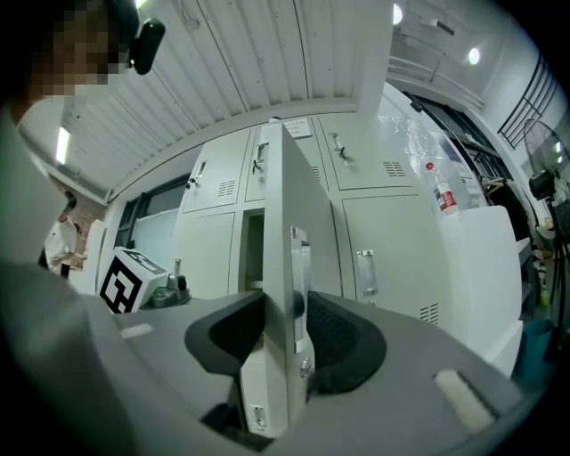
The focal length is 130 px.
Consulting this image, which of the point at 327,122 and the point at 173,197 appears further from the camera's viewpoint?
the point at 173,197

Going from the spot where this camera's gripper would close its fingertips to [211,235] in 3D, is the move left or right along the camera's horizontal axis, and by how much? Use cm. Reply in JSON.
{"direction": "left", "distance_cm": 23.3}

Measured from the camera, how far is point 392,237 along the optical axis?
0.958 ft

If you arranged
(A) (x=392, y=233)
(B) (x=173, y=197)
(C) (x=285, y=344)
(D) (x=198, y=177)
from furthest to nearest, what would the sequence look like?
(B) (x=173, y=197), (D) (x=198, y=177), (A) (x=392, y=233), (C) (x=285, y=344)

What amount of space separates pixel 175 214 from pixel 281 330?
2164mm

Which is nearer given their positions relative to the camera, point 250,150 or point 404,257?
point 404,257

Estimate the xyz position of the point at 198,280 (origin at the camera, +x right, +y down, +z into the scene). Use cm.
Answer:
(-27.2, 16.7, 35.0)

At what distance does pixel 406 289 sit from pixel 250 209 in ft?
1.557

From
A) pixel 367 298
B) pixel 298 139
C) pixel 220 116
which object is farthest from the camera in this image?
pixel 220 116

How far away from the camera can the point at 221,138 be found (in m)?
0.586

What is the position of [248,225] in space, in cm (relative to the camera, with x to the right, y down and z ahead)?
(-12.2, -0.2, 41.9)

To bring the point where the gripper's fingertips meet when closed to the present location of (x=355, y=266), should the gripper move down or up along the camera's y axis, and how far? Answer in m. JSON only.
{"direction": "down", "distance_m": 0.042}

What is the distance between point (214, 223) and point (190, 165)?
1916 millimetres

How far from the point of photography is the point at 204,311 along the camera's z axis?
6.2cm

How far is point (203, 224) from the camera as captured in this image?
1.361ft

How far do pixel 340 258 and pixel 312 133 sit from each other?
0.476 meters

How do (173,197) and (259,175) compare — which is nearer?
(259,175)

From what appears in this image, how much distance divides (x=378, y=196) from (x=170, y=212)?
2367mm

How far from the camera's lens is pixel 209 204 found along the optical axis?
1.446ft

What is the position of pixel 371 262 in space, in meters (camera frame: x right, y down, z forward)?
(0.202, 0.086, 0.284)

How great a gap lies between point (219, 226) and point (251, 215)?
0.356ft

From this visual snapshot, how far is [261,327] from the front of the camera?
0.093 meters

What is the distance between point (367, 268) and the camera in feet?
0.926

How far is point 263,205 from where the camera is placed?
0.393 m

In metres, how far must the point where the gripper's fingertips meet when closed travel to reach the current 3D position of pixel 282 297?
0.010

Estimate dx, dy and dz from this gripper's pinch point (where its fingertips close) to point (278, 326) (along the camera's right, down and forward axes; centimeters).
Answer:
(0.0, 2.9, -1.1)

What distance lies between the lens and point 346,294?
0.895 feet
